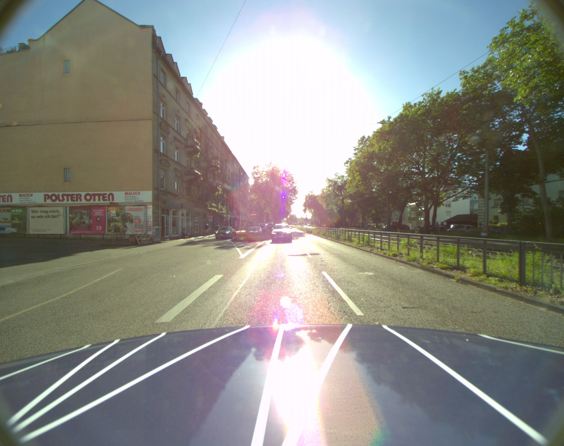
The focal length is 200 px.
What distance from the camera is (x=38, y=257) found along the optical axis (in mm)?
10409

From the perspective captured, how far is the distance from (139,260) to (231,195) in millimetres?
35501

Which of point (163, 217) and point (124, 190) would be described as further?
point (163, 217)

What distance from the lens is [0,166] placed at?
19.2 m

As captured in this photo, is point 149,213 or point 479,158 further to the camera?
point 479,158

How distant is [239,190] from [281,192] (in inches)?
483

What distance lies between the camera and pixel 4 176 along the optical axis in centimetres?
1914

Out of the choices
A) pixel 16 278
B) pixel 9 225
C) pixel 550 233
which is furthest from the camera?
pixel 9 225

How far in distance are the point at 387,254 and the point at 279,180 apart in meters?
47.6

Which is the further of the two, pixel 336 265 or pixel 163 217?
pixel 163 217

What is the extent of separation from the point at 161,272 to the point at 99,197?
16.5 meters

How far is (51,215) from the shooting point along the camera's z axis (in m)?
18.4

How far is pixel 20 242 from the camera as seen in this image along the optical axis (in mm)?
16046

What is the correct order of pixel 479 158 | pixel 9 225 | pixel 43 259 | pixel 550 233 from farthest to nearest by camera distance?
pixel 479 158 → pixel 9 225 → pixel 550 233 → pixel 43 259

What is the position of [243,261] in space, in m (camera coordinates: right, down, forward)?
(-1.91, 1.70, 9.43)

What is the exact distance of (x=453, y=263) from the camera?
6.15 m

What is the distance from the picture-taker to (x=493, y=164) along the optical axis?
23.7m

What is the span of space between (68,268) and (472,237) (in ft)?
107

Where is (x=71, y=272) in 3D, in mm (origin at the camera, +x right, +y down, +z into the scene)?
(-8419, 1895, 7870)

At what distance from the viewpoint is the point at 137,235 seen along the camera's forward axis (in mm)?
17651

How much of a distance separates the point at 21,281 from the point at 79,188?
53.2ft

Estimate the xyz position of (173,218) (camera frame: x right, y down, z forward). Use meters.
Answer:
(-12.20, -0.79, 22.06)

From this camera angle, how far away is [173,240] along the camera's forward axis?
2074 centimetres
